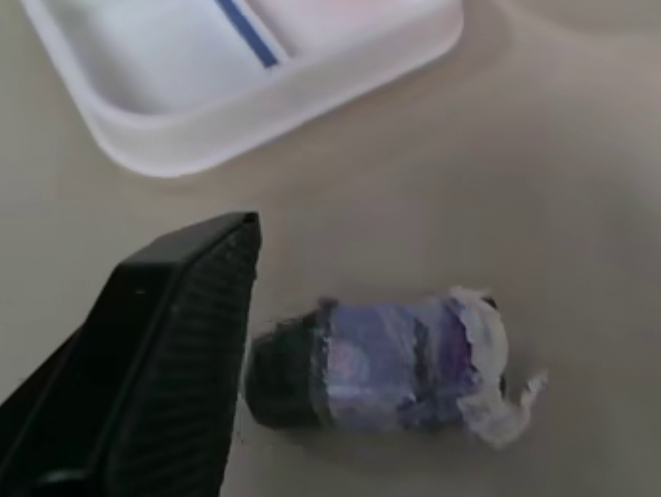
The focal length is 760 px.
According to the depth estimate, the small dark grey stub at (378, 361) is 109 mm from the camera.
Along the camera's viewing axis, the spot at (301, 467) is 121 mm out.
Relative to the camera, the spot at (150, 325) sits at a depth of 72 mm.
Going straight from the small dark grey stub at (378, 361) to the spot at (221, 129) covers 56 mm.
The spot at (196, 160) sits 143 mm from the camera.
